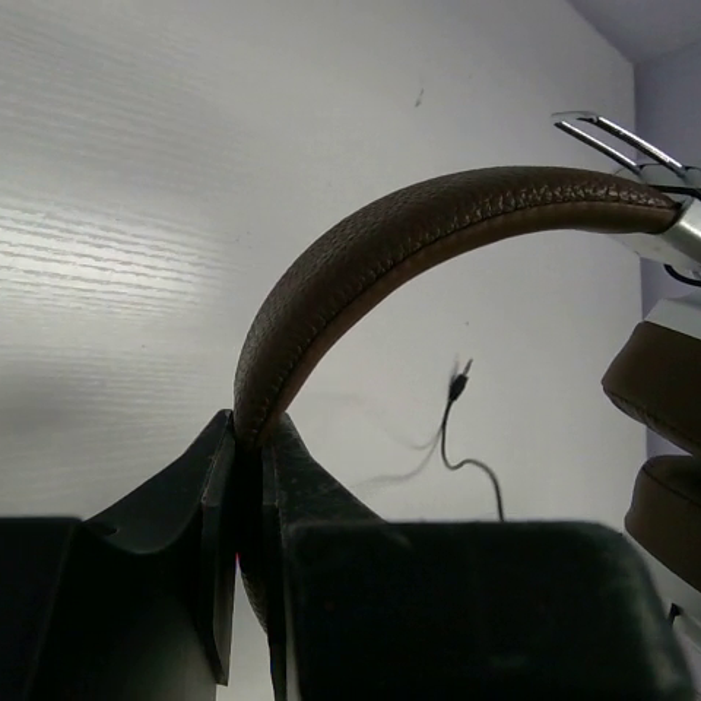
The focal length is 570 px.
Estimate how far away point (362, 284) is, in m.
0.111
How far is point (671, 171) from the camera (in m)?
0.120
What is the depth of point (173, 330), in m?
0.276
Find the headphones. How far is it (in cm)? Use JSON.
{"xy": [671, 378], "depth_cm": 14.4}
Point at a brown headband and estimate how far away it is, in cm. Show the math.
Position in the image: (443, 218)
Edges: (238, 365), (599, 173)
Apparent size = √((599 - 238)² + (365 - 173)²) = 409 px
Real size ≈ 8.3 cm
Depth = focal length · real size / apparent size = 570 · 8.3 / 409 = 11.6 cm
